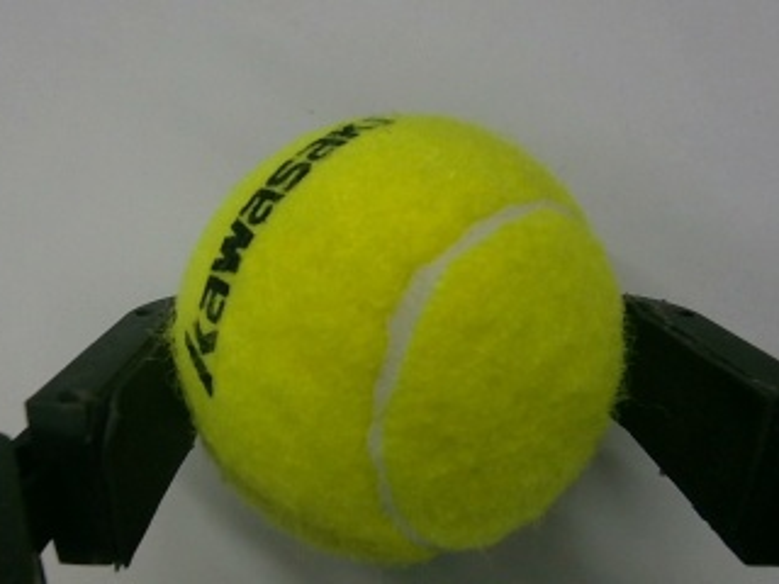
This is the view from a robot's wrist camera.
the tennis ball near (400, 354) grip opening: 50 mm
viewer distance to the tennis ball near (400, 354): 48 mm
